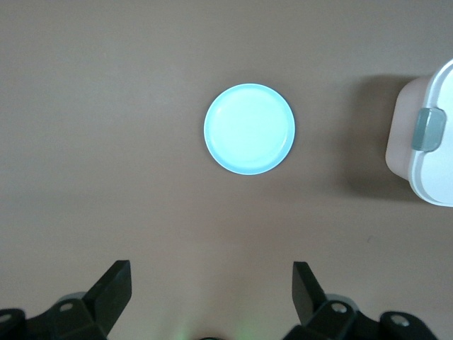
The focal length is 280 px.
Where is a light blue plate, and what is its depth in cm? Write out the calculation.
Pixel: (249, 122)
Endpoints: (217, 97), (281, 161)
Size in pixels = √((281 - 217)² + (161 - 97)²) = 91 px
Real size ≈ 18.6 cm
Depth = focal length · real size / size in pixels = 280 · 18.6 / 91 = 57.2 cm
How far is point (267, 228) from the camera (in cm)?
62.8
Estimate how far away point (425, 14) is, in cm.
51.9
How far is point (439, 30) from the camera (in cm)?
52.4
